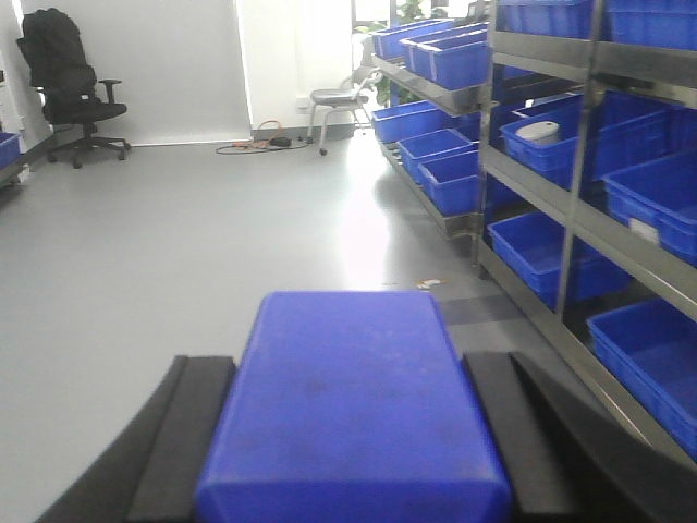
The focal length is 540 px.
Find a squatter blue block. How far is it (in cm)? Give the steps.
Position in the image: (352, 422)
Opposite edges: (224, 406), (479, 406)
Span in the image = 479 - 224 = 255 px
Real span ≈ 4.2 cm
Depth = focal length × real span / span in the image = 540 × 4.2 / 255 = 8.9 cm
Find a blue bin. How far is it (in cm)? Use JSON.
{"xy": [645, 342], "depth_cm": 147.5}
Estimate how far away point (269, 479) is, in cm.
7.4
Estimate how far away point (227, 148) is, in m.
4.41
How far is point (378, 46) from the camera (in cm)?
335.9
